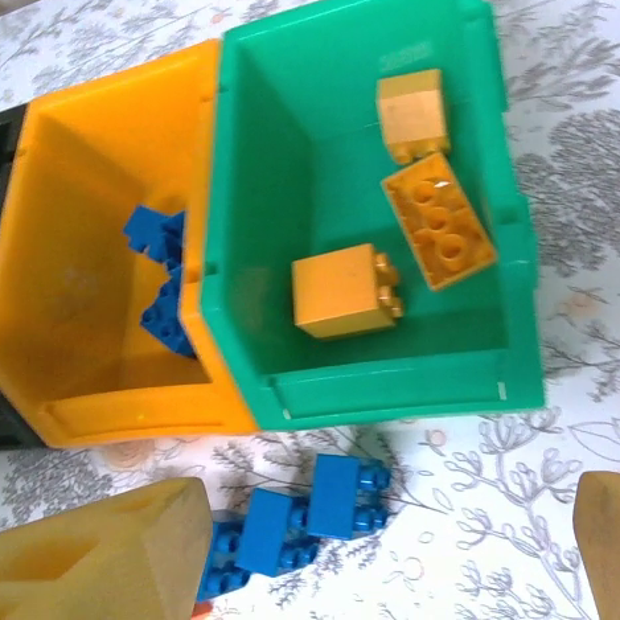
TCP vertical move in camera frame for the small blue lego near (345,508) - Down
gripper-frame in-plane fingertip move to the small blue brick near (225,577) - 69 millimetres left, 126 millimetres down
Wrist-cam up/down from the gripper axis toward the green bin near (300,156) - Up
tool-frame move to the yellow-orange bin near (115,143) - 154 millimetres left, 30 millimetres up, 236 millimetres forward
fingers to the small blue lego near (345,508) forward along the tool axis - 80 millimetres
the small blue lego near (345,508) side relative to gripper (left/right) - Left
